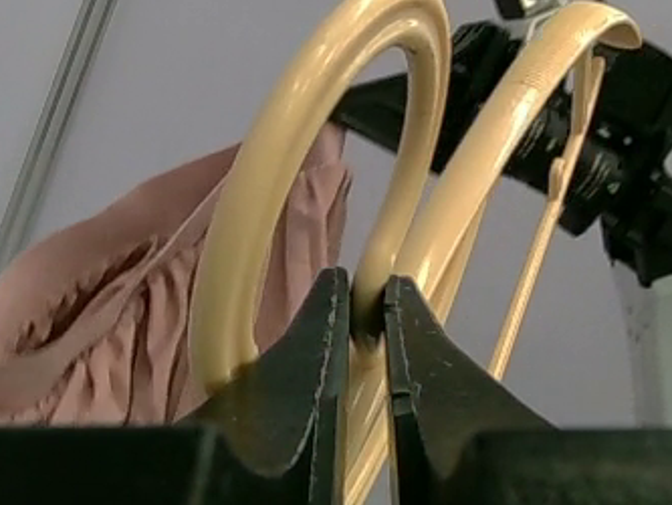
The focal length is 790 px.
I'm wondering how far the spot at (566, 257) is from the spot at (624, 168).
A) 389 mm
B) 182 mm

A) 389 mm

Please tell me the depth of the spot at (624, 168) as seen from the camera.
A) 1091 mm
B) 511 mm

B) 511 mm

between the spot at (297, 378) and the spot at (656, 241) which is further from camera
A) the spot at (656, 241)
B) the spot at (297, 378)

A) the spot at (656, 241)

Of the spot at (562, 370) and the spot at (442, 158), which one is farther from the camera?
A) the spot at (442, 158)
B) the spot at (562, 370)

B) the spot at (562, 370)

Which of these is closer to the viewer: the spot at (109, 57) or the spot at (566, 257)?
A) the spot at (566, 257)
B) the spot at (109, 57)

A) the spot at (566, 257)

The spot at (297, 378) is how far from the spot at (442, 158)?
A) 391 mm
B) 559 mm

A) 391 mm

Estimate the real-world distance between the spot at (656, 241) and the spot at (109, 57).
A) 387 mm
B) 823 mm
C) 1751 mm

B) 823 mm

